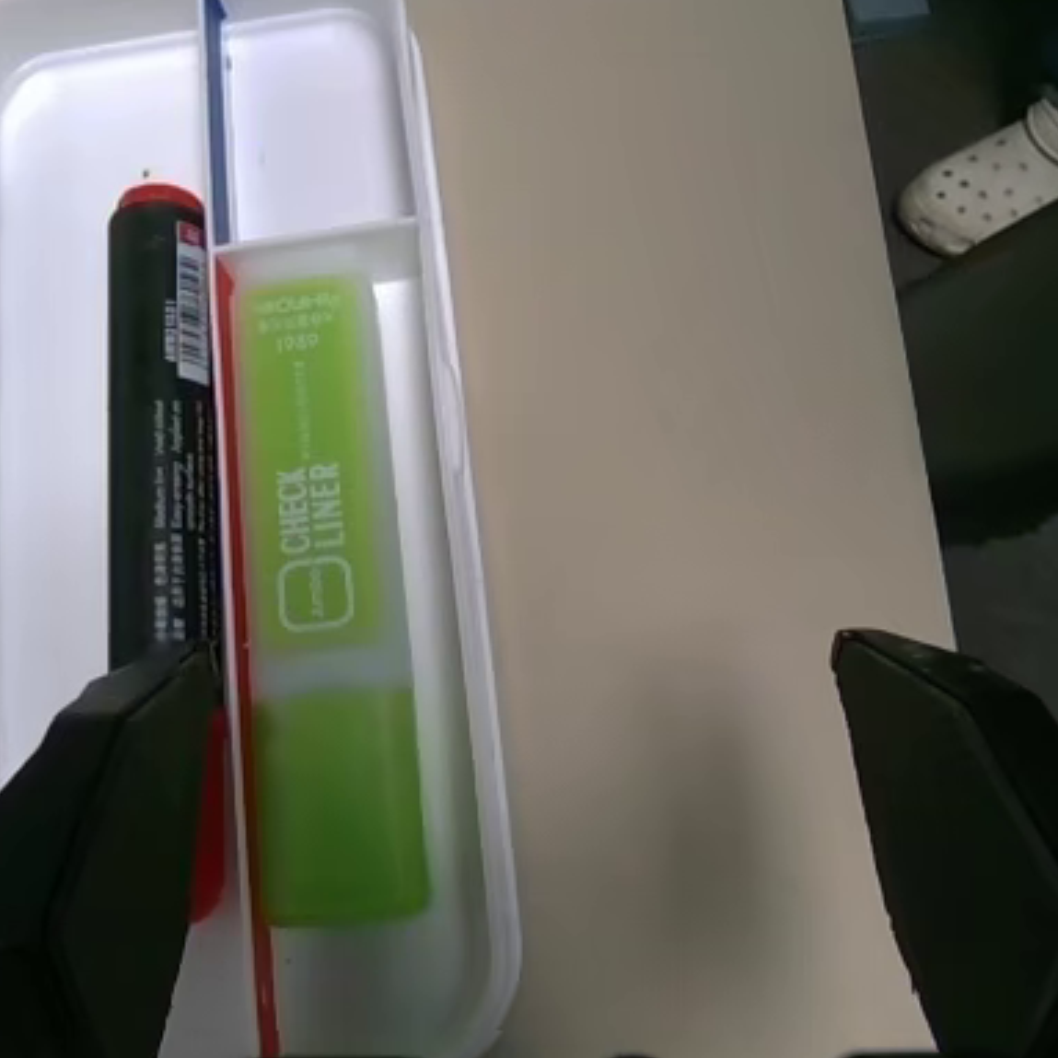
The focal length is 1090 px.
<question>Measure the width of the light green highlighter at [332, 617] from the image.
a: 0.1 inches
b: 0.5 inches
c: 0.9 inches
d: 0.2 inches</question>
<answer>c</answer>
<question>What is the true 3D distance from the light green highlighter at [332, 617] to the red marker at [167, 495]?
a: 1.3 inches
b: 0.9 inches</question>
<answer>a</answer>
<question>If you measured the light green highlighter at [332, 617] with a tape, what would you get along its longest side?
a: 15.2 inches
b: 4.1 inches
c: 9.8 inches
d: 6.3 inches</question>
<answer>b</answer>
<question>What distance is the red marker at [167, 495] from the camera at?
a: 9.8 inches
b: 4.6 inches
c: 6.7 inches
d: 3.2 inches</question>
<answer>c</answer>
